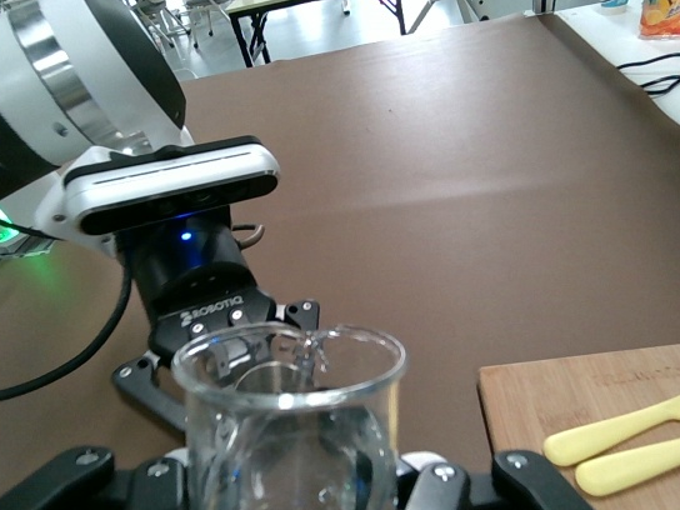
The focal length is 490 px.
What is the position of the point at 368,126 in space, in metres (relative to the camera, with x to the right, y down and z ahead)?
(0.050, -0.228, 0.858)

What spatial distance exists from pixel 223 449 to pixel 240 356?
0.037 meters

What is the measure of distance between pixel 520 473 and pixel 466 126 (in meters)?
0.742

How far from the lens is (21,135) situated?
0.252 metres

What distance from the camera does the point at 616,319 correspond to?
0.430 m

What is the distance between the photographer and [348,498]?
110 mm

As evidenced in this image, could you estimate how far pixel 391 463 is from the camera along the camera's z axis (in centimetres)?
11.6

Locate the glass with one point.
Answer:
[291, 431]

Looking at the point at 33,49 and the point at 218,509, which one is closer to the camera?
the point at 218,509

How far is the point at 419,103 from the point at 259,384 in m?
0.829

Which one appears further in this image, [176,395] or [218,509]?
[176,395]

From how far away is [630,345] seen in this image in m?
0.406

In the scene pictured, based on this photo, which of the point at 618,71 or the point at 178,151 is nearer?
the point at 178,151

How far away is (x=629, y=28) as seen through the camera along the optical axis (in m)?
0.966

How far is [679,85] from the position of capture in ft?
2.427

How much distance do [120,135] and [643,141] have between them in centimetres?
65.2

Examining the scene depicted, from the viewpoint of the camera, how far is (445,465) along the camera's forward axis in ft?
0.377

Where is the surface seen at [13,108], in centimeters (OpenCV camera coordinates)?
(-16.6, -7.5, 24.5)
